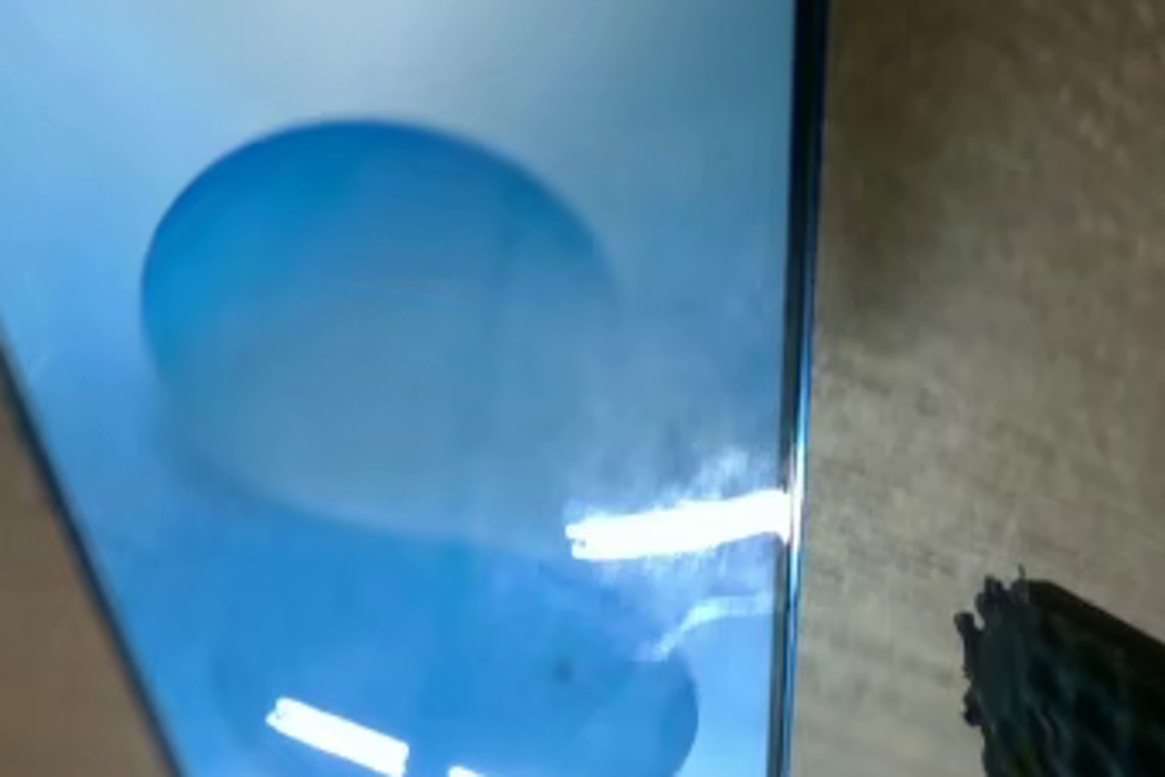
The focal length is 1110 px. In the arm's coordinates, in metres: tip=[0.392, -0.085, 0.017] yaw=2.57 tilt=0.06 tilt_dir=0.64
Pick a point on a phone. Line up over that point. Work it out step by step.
Phone: pixel (335, 18)
Where the gripper would land: (482, 464)
Error right in the image: about -0.012 m
Error up in the image: about 0.047 m
Image right, in the arm's axes = (cos(yaw), sin(yaw)) = (cos(2.57), sin(2.57)) = (-0.841, 0.541)
Image up, in the arm's axes = (-sin(yaw), cos(yaw)) = (-0.541, -0.841)
Move = error right * image right + error up * image up = -0.012 * (-0.841, 0.541) + 0.047 * (-0.541, -0.841) = (-0.015, -0.046) m
Goal = tip + move = (0.392, -0.085) + (-0.015, -0.046) = (0.377, -0.131) m
Distance to move = sqrt((-0.015)^2 + (-0.046)^2) = 0.048 m
Lined up before the move (within 0.02 m)? 0.048 >= 0.02, so no
